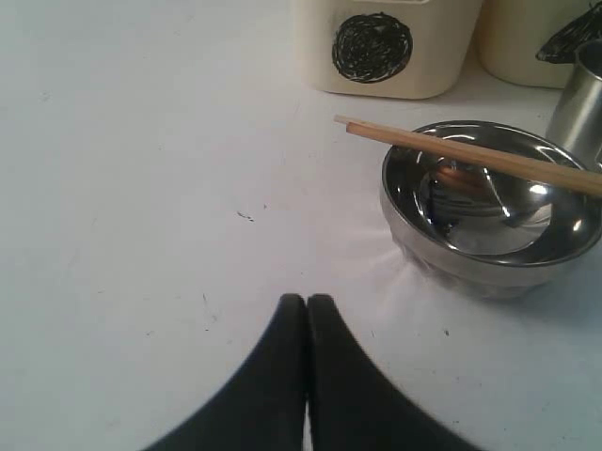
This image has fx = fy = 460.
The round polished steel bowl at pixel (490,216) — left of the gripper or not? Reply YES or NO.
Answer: NO
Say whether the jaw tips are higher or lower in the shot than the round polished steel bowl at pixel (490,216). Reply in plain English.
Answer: In the shot, the jaw tips appear lower than the round polished steel bowl at pixel (490,216).
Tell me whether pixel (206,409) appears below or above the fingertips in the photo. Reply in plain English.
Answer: Pixel (206,409) appears below the fingertips in the photo.
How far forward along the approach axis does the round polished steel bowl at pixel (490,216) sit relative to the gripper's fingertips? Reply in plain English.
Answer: Looks like 6.0 in.
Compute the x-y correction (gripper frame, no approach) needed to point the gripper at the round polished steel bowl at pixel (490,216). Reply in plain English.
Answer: You'd move 4.3 in right and 1.2 in down.
